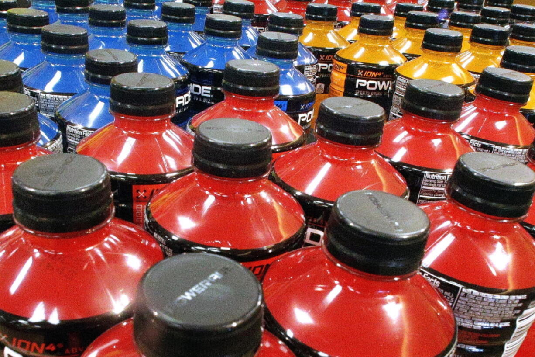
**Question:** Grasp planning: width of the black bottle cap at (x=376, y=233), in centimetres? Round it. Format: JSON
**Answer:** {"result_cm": 4}

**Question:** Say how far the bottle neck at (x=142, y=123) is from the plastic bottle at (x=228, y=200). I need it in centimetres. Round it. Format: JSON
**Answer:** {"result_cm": 9}

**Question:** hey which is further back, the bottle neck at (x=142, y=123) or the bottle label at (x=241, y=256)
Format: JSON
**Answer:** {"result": "bottle neck"}

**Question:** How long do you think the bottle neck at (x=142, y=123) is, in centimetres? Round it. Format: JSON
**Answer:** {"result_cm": 4}

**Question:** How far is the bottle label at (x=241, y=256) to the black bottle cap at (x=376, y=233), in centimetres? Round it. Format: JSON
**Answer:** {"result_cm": 9}

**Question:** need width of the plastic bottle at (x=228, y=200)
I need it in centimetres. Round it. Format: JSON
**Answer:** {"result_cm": 7}

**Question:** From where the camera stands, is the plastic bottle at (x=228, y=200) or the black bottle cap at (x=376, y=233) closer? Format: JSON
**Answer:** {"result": "black bottle cap"}

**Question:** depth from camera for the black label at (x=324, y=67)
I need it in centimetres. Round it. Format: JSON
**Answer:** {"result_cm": 77}

